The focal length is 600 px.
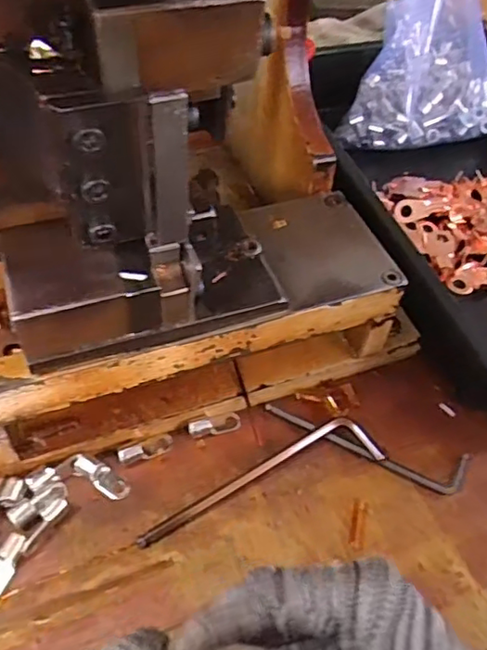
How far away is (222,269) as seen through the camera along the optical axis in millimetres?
318

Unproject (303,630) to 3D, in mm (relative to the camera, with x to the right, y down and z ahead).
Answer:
(22, 110, 222)

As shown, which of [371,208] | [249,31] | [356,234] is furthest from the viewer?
[371,208]

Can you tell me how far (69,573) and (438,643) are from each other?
0.602ft

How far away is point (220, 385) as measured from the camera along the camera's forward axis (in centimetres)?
36.6

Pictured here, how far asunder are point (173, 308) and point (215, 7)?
0.14 metres

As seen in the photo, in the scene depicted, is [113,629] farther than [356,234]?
No

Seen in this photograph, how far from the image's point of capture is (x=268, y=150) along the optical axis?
44.3 centimetres

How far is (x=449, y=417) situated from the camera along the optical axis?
1.247ft

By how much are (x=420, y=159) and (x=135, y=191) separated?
0.42 m

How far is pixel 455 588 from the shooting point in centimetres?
31.7

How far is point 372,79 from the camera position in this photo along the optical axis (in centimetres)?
53.9

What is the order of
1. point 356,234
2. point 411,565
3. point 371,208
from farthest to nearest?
point 371,208 → point 356,234 → point 411,565

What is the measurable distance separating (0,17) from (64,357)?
147 mm

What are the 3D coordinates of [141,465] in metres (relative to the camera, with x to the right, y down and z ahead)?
(-0.058, 0.080, 0.346)

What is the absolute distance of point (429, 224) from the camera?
0.49 meters

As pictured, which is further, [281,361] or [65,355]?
[281,361]

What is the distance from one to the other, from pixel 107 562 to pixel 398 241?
259 mm

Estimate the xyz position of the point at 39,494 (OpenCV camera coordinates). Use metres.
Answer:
(-0.110, 0.091, 0.327)

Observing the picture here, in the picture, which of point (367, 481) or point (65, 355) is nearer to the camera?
point (65, 355)

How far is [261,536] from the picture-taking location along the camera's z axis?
326 millimetres

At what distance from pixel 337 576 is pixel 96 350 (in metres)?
0.14

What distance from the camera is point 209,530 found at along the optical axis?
325 millimetres
